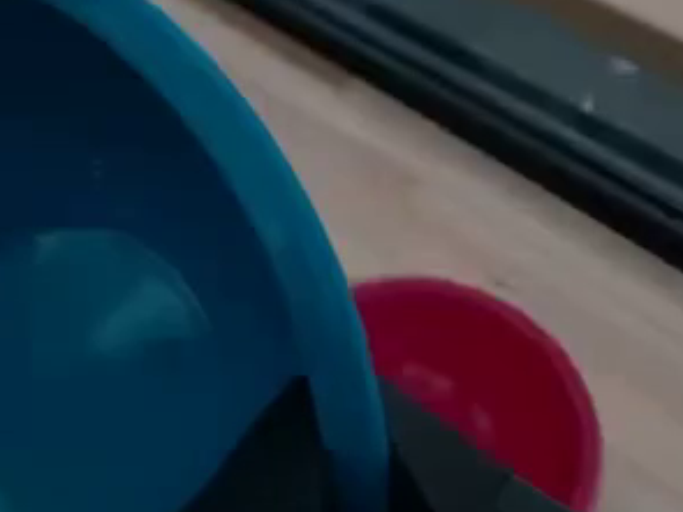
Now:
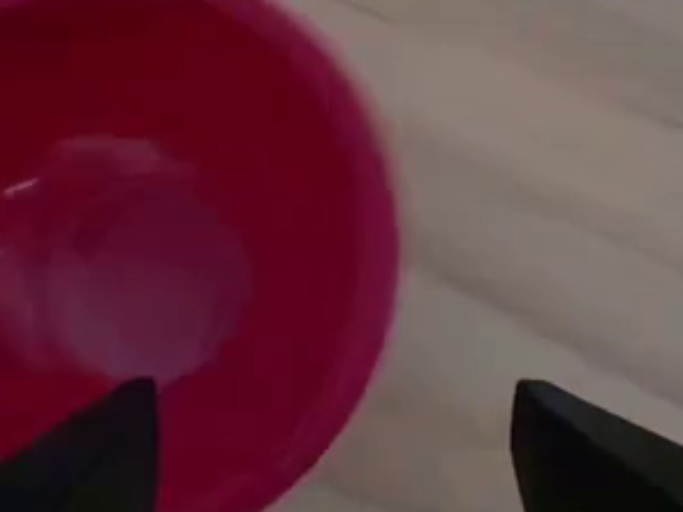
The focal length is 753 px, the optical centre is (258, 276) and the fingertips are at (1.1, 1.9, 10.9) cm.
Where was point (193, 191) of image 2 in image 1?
[468, 412]
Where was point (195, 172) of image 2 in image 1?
[470, 404]
